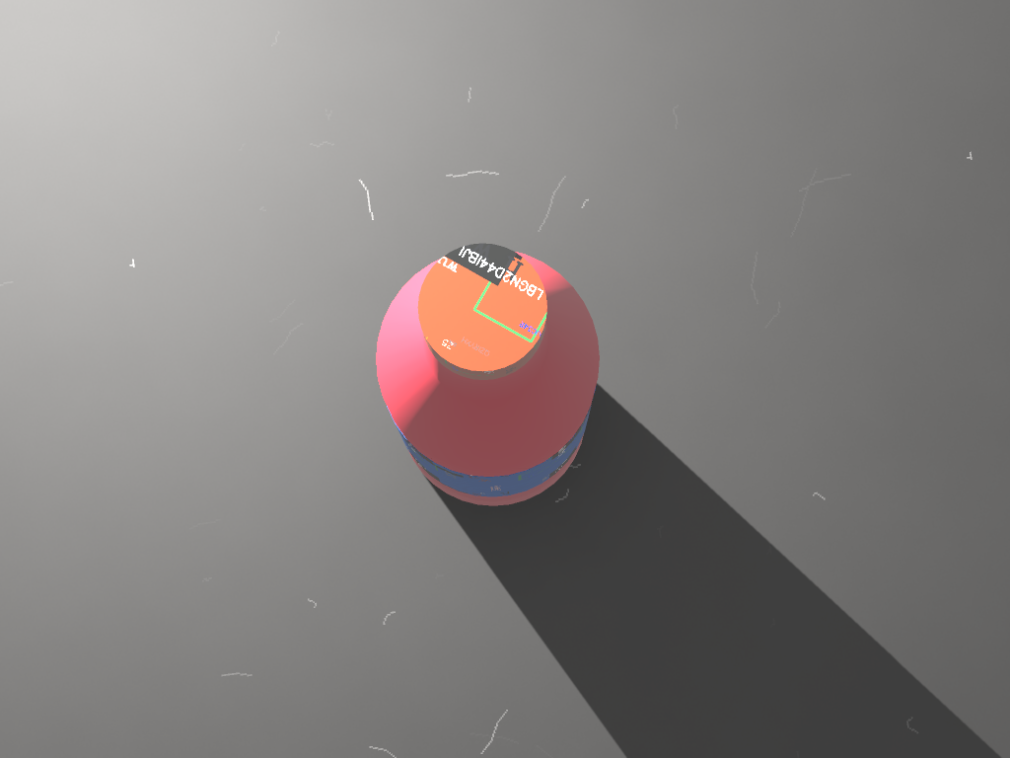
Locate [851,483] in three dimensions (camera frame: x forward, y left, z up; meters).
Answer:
(0.813, -0.111, -0.033)

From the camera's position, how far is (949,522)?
811mm

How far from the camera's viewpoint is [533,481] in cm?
74.7

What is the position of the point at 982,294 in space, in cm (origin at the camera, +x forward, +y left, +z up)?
(82.0, -15.5, 2.7)

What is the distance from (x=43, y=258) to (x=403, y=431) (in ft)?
0.65

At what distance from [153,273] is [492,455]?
0.20m

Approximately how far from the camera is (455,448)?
66.7 centimetres

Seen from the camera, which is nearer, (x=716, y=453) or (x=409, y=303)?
(x=409, y=303)

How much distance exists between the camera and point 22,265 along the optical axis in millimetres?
823

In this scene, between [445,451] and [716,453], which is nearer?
[445,451]

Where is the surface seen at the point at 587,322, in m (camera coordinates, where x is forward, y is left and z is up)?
(0.675, -0.022, 0.015)

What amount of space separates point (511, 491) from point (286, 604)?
3.81 inches

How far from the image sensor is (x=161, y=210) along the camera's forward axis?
82.5 cm

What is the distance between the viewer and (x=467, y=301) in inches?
23.12

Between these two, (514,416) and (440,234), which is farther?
(440,234)

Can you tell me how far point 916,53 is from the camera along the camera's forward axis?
830 millimetres

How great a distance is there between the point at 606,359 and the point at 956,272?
11.7 centimetres

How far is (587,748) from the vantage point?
2.636ft

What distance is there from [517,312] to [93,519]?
0.887 feet

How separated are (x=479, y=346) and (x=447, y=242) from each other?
0.24m

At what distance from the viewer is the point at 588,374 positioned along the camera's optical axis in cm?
67.1
